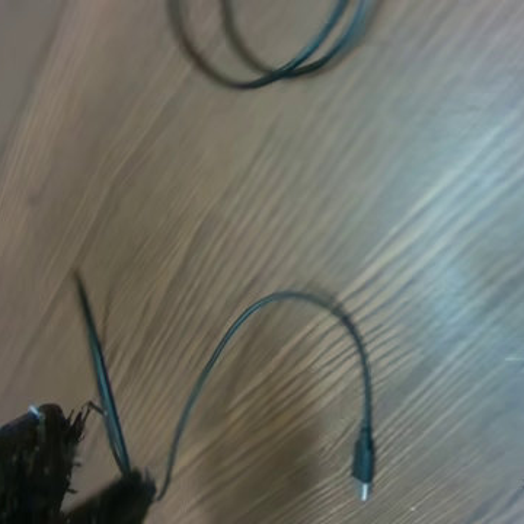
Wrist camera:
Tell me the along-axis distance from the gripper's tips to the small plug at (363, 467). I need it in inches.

6.7 inches

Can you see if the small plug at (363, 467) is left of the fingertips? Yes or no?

no

